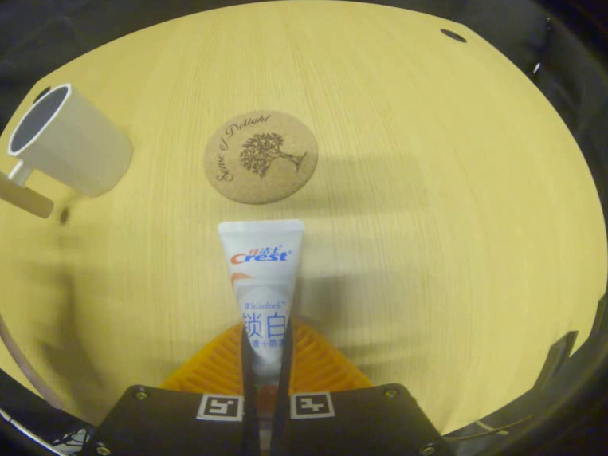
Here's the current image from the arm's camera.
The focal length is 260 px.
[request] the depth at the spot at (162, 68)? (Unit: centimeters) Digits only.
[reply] 22.8
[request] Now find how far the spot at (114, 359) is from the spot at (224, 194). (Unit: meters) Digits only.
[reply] 0.164
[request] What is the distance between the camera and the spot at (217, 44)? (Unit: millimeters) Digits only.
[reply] 249
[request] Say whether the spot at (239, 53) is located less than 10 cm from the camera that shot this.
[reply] No.
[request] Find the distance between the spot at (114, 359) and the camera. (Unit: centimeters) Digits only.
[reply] 13.2
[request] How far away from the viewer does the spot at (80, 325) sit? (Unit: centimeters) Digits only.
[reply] 13.6
